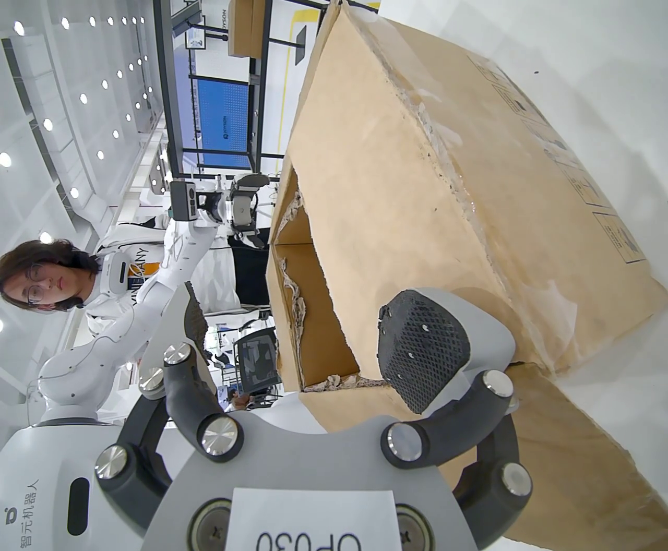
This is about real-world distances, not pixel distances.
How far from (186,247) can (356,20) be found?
59.1 cm

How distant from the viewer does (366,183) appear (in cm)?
14.6

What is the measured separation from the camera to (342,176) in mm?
169

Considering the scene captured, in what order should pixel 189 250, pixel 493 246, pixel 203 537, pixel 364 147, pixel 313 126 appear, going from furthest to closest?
pixel 189 250 → pixel 313 126 → pixel 364 147 → pixel 493 246 → pixel 203 537

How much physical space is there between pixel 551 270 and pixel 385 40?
166 mm

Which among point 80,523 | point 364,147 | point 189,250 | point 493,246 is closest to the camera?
point 493,246

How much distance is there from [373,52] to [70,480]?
0.576 m

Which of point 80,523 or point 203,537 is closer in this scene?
point 203,537

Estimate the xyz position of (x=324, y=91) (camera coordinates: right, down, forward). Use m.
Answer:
(0.006, -0.138, 0.188)

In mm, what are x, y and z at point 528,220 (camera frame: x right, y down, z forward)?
(99, -23, 110)

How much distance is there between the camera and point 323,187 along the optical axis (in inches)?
7.56

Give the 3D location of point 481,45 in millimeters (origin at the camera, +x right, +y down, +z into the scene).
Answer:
(162, -218, 219)

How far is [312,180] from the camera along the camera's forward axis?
8.29 inches

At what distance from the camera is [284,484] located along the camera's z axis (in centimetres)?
5.2

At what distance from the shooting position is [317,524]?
0.047 meters

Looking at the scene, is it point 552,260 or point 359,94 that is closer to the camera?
point 552,260

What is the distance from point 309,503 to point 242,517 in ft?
0.043

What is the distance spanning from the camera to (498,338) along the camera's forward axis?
0.248ft

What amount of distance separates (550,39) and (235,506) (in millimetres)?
324

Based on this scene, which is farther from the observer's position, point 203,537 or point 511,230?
point 511,230

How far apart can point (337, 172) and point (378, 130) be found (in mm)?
42

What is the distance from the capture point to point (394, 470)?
54mm

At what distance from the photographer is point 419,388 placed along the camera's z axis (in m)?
0.089
